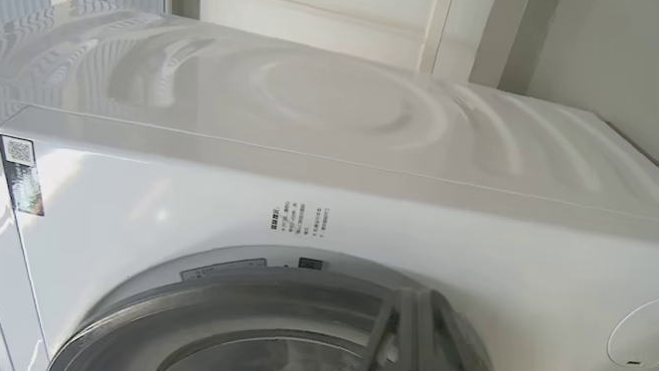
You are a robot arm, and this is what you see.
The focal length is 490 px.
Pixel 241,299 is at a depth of 15 inches.
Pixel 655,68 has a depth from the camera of 26 inches.
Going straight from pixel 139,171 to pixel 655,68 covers 27 inches.
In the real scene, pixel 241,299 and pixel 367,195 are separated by 5 inches, point to point.
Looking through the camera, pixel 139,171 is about 15 inches away.
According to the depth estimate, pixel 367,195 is 15 inches from the camera.
